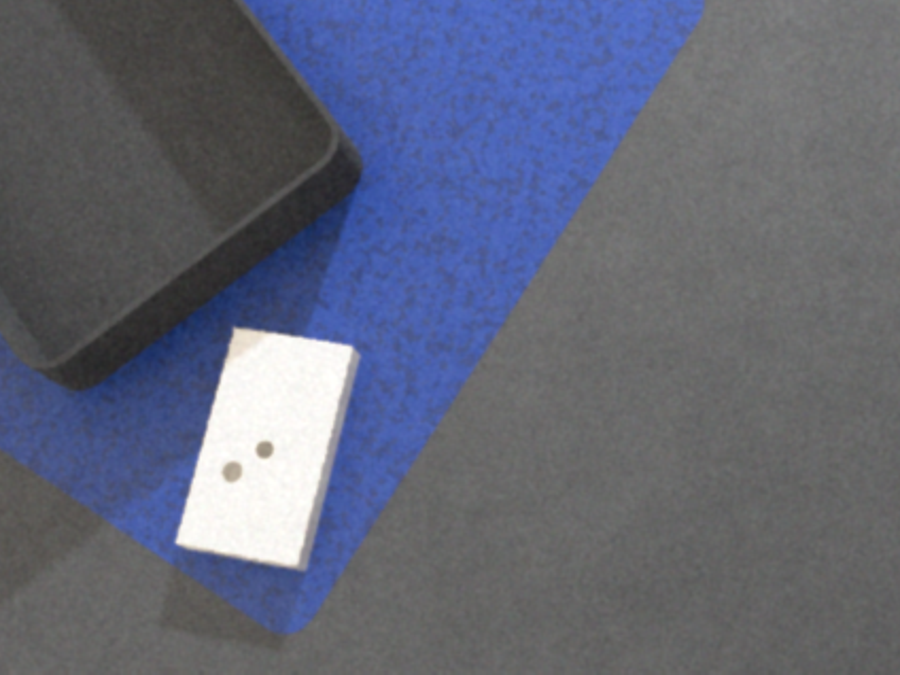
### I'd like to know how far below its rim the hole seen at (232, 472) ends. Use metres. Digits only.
0.01

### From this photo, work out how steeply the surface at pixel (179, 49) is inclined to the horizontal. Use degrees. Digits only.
0

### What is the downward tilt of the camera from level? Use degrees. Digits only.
69

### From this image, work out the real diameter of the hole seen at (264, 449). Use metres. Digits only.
0.01

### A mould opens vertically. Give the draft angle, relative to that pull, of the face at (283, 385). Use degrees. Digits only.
90

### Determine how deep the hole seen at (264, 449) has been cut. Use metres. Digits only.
0.01

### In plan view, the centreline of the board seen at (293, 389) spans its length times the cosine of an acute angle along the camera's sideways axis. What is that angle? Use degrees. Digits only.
77

